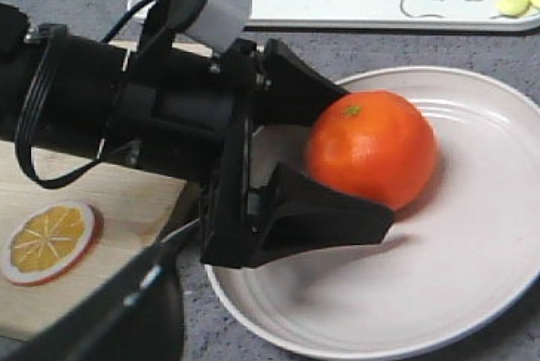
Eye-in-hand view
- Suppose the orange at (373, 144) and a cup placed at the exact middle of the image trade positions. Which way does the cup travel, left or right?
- Right.
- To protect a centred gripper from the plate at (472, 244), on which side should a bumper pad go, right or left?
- Right.
